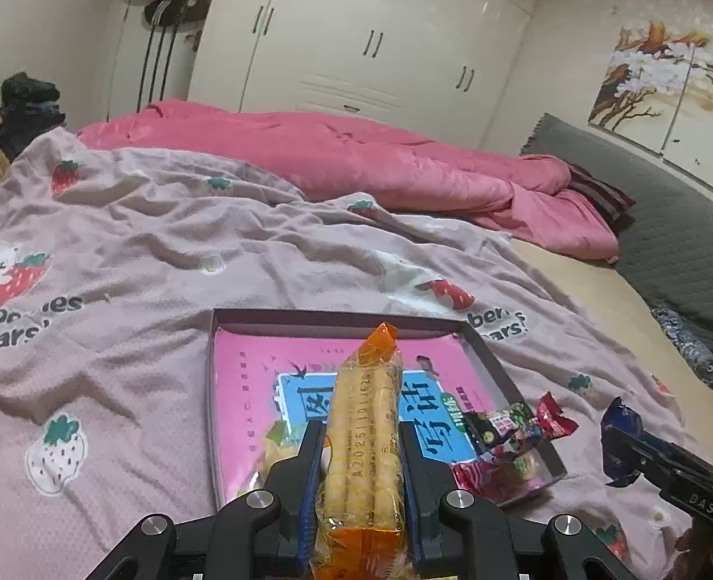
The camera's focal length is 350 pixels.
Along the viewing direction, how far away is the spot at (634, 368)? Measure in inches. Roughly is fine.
19 inches.
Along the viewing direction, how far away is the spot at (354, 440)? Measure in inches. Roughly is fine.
4 inches.
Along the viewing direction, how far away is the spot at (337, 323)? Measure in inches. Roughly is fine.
14 inches.
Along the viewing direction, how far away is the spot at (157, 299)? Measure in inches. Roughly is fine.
13 inches.
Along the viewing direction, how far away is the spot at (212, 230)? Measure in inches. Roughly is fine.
17 inches.
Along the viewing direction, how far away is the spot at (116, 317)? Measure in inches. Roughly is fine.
11 inches.
